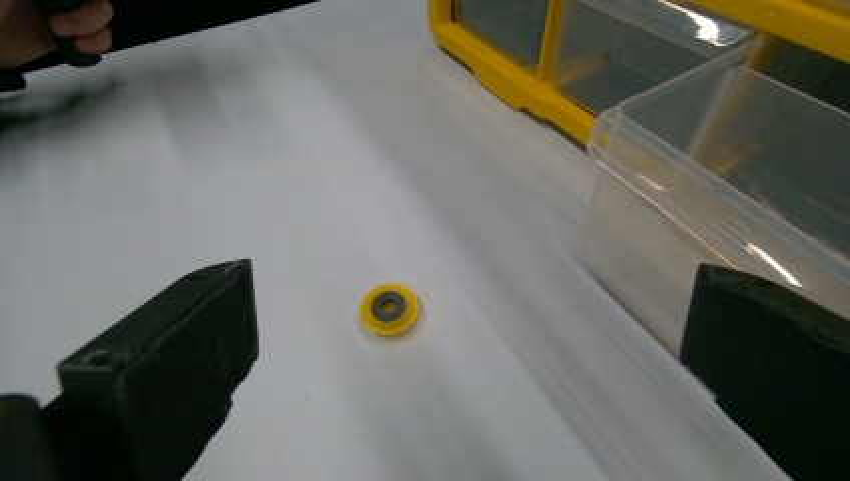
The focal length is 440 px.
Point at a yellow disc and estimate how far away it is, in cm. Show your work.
Position in the image: (391, 301)
Opposite edges: (361, 309), (417, 309)
Size in pixels = 417 - 361 = 56 px
Physical size ≈ 2.9 cm
Depth = focal length · physical size / size in pixels = 440 · 2.9 / 56 = 22.8 cm
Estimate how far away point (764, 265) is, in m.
0.121
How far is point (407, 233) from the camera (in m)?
0.256
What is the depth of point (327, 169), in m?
0.295
